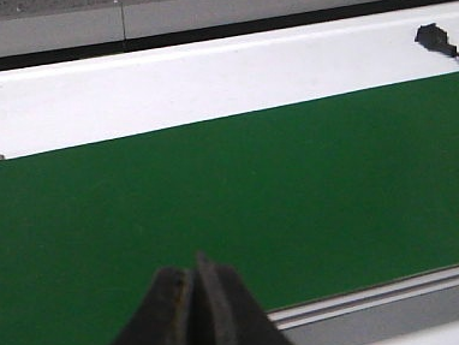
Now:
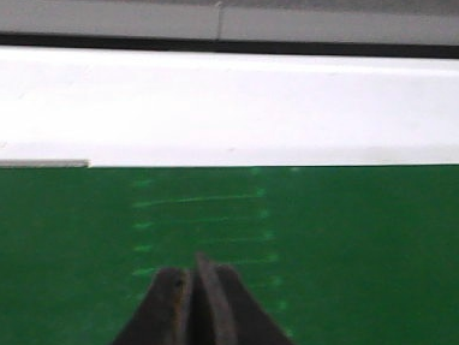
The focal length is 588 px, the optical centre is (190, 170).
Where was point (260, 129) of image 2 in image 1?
[177, 109]
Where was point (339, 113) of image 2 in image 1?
[249, 82]
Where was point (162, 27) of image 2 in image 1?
[68, 35]
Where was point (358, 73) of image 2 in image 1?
[261, 45]
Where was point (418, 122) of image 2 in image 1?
[323, 76]
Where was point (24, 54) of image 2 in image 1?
out of view
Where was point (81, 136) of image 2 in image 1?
[4, 147]
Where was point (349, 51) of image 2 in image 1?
[249, 27]
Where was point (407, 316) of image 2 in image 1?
[328, 229]
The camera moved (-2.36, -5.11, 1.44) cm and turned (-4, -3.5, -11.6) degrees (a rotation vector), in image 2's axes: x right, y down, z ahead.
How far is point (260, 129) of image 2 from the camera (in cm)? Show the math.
Match in image 1: (177, 109)
Lens distortion: small
With the camera's turn undone = (177, 109) rotated by (4, 3.5, 11.6) degrees = (230, 70)
Parallax in y = 70 - 129 = -59 px
Pixels from centre = 70 - 170 = -100 px
Depth = (focal length × move down - pixels from centre × move ahead) / parallax = (588 × (-5.11) - (-100) × 1.44) / (-59) = (-3004.68 - (-144)) / (-59) = -2860.68 / (-59) = 48.5 cm
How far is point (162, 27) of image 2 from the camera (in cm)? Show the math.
Match in image 1: (68, 35)
Lens distortion: small
With the camera's turn undone = (68, 35) rotated by (4, 3.5, 11.6) degrees = (137, -26)
Parallax in y = -26 - 27 = -53 px
Pixels from centre = -26 - 170 = -196 px
Depth = (focal length × move down - pixels from centre × move ahead) / parallax = (588 × (-5.11) - (-196) × 1.44) / (-53) = (-3004.68 - (-282.24)) / (-53) = -2722.44 / (-53) = 51.4 cm
